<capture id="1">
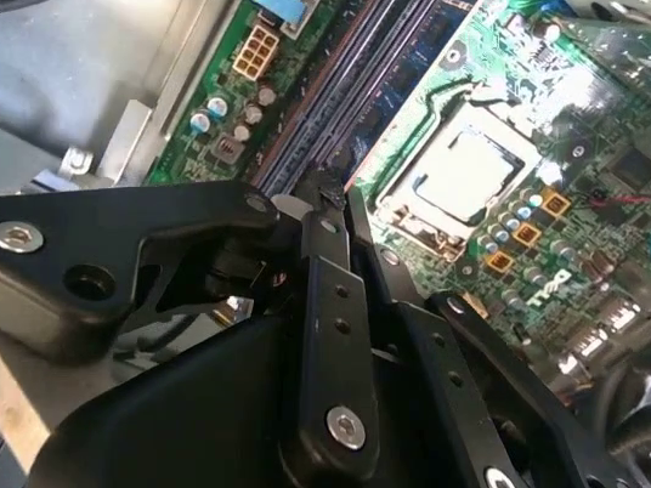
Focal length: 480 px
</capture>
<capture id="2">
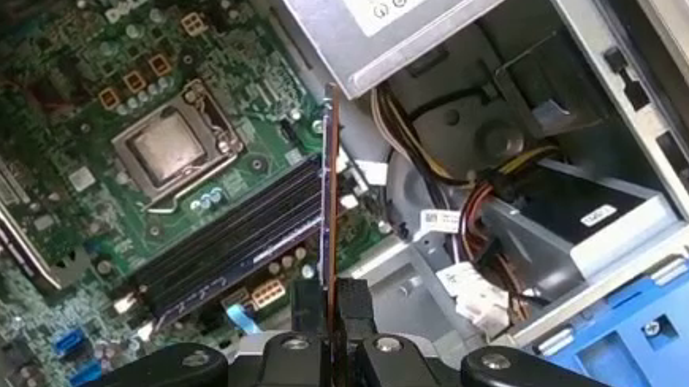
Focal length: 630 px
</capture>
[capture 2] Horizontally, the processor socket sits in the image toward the left.
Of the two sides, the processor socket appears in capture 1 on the right.
